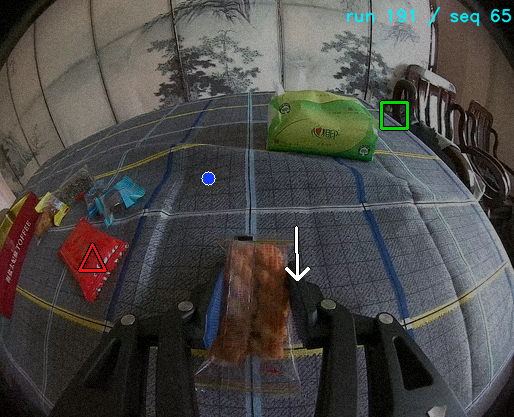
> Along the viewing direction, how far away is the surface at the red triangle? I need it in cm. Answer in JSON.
{"estimate_cm": 14}
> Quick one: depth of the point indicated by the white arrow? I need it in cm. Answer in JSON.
{"estimate_cm": 9}
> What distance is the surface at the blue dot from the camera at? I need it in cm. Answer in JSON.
{"estimate_cm": 21}
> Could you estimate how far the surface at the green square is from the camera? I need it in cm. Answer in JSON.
{"estimate_cm": 101}
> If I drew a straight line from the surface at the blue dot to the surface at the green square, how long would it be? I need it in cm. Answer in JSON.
{"estimate_cm": 144}
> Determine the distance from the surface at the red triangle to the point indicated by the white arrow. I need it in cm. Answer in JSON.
{"estimate_cm": 18}
